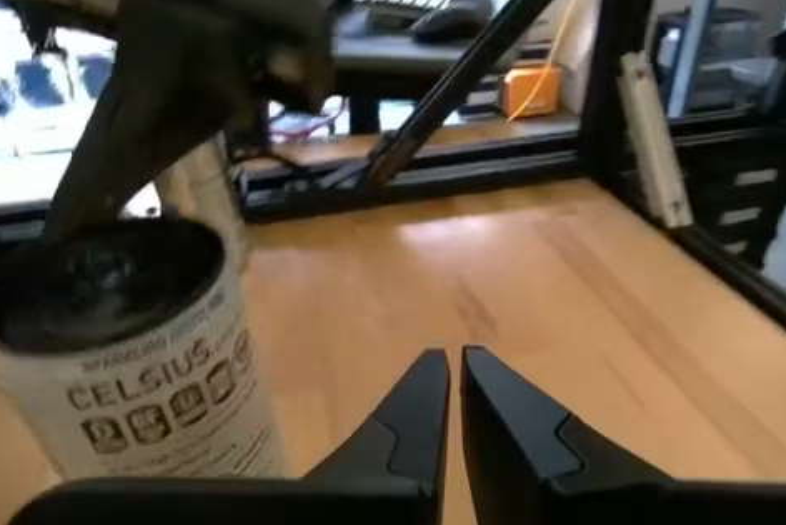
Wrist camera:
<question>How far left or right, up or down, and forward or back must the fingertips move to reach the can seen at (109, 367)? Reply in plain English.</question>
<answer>The arm brings its fingertips to the can seen at (109, 367) by translating the gripper 63 mm to the left, 5 mm up and 9 mm back.</answer>
